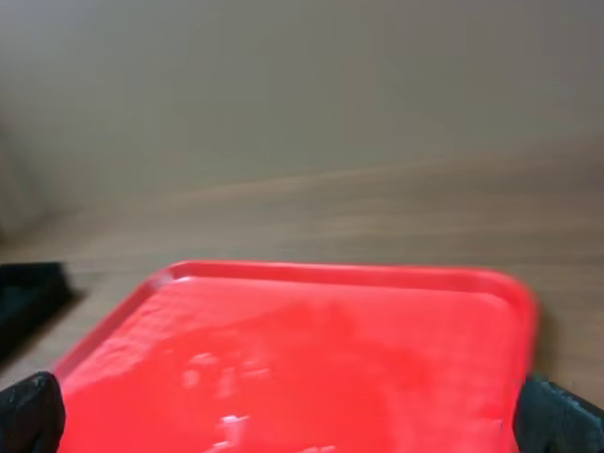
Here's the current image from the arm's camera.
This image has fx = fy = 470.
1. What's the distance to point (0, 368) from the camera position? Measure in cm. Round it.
approx. 51 cm
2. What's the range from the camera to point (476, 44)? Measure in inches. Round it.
approx. 21 in
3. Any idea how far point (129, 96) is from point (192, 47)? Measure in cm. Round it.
approx. 16 cm
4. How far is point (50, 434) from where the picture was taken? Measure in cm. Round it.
approx. 9 cm
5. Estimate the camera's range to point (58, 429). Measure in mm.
approx. 93 mm
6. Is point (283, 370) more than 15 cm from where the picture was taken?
yes
